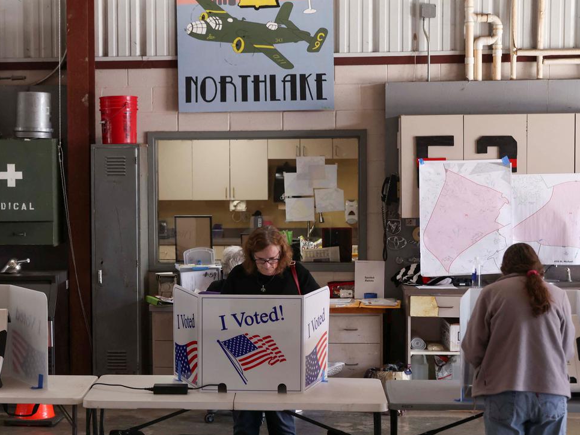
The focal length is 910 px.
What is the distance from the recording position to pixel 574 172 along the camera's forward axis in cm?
661

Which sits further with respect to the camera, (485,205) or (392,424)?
(485,205)

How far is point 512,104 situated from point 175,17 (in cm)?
259

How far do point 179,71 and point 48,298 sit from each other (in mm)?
1980

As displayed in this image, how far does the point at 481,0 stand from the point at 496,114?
35.8 inches

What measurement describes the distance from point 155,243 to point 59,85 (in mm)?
1400

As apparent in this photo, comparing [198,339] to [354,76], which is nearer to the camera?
[198,339]

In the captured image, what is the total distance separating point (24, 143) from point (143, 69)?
1.12 m

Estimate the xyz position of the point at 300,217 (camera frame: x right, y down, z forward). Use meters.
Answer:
(0.08, 0.00, 6.98)

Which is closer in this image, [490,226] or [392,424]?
[392,424]

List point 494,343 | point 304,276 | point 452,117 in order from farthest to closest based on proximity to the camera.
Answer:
point 452,117 → point 304,276 → point 494,343

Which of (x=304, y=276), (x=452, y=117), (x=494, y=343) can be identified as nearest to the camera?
(x=494, y=343)

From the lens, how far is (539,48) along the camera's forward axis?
22.5 feet

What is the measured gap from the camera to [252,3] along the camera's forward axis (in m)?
6.90

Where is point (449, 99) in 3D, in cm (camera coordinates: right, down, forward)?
(117, -86, 683)

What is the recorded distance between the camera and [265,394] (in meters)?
4.08

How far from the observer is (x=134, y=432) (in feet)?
13.9

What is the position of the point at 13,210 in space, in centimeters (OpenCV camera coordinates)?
(-200, -5, 649)

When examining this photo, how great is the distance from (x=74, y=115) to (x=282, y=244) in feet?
9.35

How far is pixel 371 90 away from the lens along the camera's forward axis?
6963 mm

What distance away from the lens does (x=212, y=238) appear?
276 inches

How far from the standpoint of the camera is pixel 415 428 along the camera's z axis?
6123 millimetres

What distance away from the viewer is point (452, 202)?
21.7 feet
